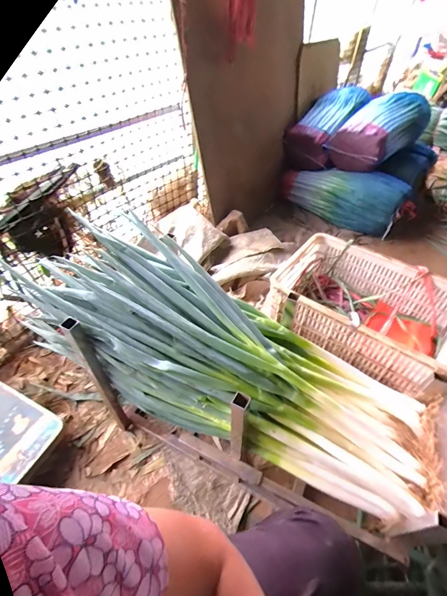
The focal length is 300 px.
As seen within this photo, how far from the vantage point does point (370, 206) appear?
1.385 m

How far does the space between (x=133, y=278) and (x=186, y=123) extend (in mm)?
764

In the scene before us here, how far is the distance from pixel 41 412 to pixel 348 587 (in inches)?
32.02

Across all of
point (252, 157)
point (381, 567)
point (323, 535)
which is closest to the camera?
point (323, 535)

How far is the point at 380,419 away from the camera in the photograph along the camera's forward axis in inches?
25.33

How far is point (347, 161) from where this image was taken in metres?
1.454

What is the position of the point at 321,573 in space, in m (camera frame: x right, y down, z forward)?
(0.114, 0.322, 0.347)

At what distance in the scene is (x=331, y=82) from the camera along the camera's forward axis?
6.048ft

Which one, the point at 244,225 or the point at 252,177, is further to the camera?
the point at 252,177

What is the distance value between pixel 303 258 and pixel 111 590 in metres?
0.963

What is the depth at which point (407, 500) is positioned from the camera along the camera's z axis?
1.658 feet

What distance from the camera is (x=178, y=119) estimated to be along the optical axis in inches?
43.48

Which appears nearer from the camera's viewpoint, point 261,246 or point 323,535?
point 323,535

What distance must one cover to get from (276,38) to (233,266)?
102.0 cm

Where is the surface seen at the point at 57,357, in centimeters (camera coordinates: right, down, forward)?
(-58.7, 20.9, 106.0)

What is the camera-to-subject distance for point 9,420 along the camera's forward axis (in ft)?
2.701

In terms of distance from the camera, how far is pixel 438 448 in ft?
1.883

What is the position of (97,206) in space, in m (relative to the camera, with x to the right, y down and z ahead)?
(-0.456, -0.329, 1.087)

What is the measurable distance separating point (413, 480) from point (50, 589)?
2.031 feet

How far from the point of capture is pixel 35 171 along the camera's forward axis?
2.834ft

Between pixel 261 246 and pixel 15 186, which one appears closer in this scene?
pixel 15 186

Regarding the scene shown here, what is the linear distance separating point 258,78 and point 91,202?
35.71 inches

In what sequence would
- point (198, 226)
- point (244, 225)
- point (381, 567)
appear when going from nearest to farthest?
1. point (381, 567)
2. point (198, 226)
3. point (244, 225)
